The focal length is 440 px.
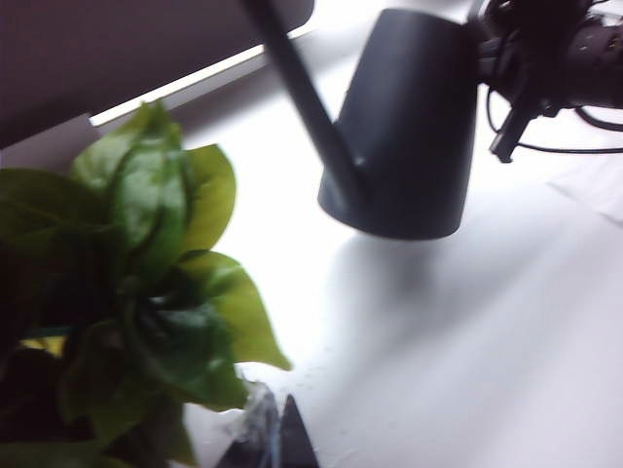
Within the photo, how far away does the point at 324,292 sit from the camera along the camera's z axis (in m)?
0.45

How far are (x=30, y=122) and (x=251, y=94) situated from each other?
29.5cm

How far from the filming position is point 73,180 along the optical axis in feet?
0.67

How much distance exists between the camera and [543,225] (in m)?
0.50

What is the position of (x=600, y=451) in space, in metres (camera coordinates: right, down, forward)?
(0.225, 0.174, 0.354)

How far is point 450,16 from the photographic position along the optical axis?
2.696 feet

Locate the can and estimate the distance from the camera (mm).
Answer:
(409, 128), 358 mm

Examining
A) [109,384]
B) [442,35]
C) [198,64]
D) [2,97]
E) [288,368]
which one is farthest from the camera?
[198,64]

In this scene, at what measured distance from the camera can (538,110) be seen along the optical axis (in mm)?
345

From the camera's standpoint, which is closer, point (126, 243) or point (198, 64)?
point (126, 243)

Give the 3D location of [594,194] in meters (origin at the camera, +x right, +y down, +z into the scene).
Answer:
(0.328, -0.049, 0.532)

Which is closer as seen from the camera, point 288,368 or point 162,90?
point 288,368

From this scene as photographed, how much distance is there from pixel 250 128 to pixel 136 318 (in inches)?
18.57

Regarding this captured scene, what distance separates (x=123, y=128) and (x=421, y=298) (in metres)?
0.33

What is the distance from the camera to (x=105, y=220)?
207 mm

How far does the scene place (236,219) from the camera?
20.45 inches

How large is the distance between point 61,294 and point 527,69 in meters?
0.33

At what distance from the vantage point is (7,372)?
0.562 feet
